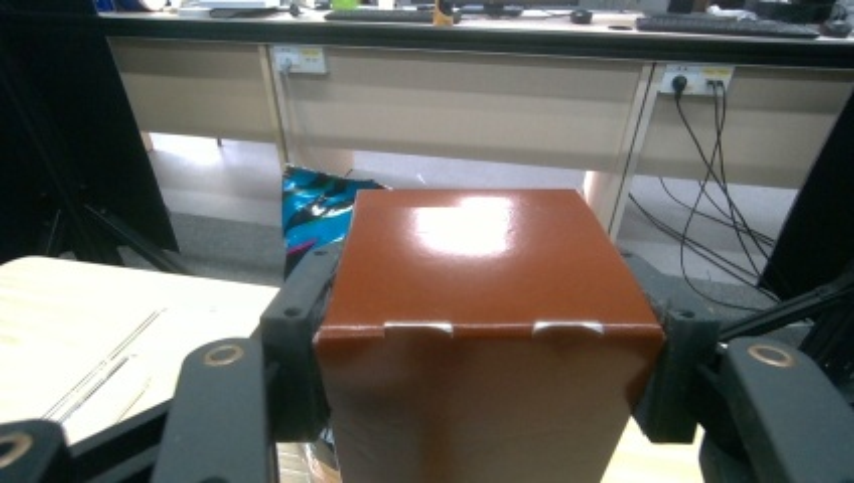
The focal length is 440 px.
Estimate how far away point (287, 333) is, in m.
0.071
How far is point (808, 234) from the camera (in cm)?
101.1
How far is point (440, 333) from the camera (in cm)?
6.8
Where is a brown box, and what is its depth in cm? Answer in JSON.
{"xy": [490, 337], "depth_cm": 6.9}
